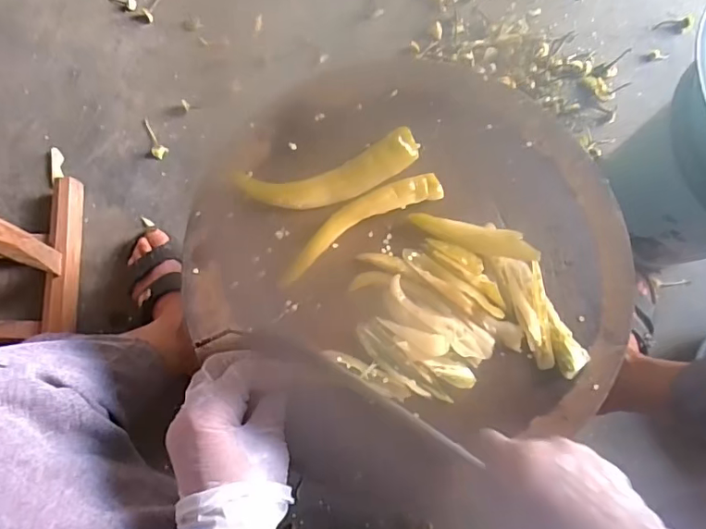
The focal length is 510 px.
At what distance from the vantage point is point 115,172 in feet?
2.643

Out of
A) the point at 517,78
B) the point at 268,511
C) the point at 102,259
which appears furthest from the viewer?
the point at 517,78

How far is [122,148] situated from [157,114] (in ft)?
0.256

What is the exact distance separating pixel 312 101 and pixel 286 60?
0.494 m

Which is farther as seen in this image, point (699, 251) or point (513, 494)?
point (699, 251)

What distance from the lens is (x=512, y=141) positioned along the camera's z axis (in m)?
0.433

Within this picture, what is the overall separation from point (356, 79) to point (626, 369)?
50.4 cm

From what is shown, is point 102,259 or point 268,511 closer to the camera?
point 268,511

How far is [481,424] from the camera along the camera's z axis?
389mm

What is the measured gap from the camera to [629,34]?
0.881 metres

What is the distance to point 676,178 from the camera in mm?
617

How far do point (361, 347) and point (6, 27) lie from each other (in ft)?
2.813

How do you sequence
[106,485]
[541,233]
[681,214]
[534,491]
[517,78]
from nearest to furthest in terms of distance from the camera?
[534,491] < [106,485] < [541,233] < [681,214] < [517,78]

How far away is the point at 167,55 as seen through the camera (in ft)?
2.803

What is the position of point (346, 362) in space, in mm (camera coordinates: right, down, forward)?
(-5, 73, 382)

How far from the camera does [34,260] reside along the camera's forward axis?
650 millimetres

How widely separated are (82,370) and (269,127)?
24.7 centimetres

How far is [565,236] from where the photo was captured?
0.420 m

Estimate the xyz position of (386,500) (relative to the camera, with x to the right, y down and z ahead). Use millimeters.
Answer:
(48, 340, 741)

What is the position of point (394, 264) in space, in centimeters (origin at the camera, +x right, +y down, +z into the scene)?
(3.2, 0.0, 39.8)

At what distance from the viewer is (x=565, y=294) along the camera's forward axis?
0.411m

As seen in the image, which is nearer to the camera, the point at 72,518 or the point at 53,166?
the point at 72,518
